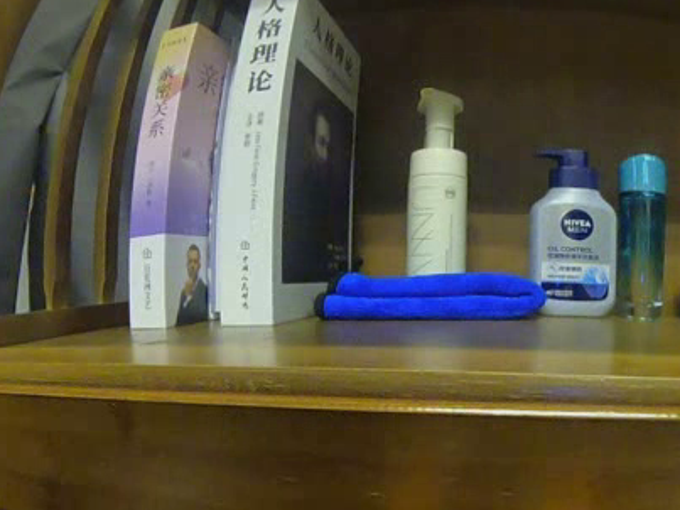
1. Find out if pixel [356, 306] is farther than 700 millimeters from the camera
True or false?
false
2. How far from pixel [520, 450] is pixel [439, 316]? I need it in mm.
Pixel [439, 316] and pixel [520, 450] are 191 millimeters apart.
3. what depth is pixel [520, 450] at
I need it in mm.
The estimated depth of pixel [520, 450] from the camera is 133 millimeters.
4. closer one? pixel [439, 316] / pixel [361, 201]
Looking at pixel [439, 316] and pixel [361, 201], what sits nearer the lens is pixel [439, 316].
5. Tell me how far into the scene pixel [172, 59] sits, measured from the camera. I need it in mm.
The distance between the lens and pixel [172, 59] is 348 millimeters.
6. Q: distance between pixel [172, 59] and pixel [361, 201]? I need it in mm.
The Euclidean distance from pixel [172, 59] to pixel [361, 201] measures 239 millimeters.
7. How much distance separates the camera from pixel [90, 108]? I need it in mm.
Looking through the camera, pixel [90, 108] is about 355 millimeters away.
